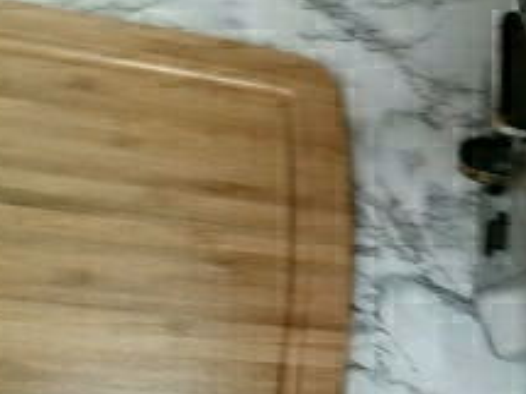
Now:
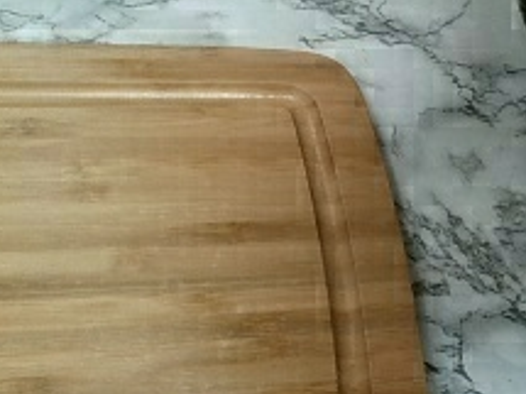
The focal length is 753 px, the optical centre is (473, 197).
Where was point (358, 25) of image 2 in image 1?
[348, 30]
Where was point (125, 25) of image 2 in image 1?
[166, 0]
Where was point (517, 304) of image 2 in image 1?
[427, 274]
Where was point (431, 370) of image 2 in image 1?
[354, 310]
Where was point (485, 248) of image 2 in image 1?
[413, 227]
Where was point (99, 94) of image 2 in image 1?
[143, 65]
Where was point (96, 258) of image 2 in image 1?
[128, 192]
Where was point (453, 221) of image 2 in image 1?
[393, 202]
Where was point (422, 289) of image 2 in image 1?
[359, 251]
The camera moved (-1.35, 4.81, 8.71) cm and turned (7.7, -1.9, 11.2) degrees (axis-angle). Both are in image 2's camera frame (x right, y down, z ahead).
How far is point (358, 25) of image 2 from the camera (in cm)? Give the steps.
Same point in image 1: (348, 30)
Lens distortion: small
With the camera's turn undone = (348, 30) rotated by (-7.7, 1.9, -11.2) degrees = (356, 158)
Disparity in y = 158 - 25 = 133 px
Pixels from centre = 158 - 197 = -39 px
Depth = (focal length * move down - pixels from centre * move ahead) / disparity = (753 * 4.81 - (-39) * 8.71) / 133 = (3621.93 - (-339.69)) / 133 = 3961.62 / 133 = 29.8 cm
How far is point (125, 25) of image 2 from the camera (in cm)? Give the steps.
Same point in image 1: (166, 0)
Lens distortion: small
With the camera's turn undone = (166, 0) rotated by (-7.7, 1.9, -11.2) degrees = (179, 165)
Disparity in y = 165 - 25 = 140 px
Pixels from centre = 165 - 197 = -32 px
Depth = (focal length * move down - pixels from centre * move ahead) / disparity = (753 * 4.81 - (-32) * 8.71) / 140 = (3621.93 - (-278.72)) / 140 = 3900.65 / 140 = 27.9 cm
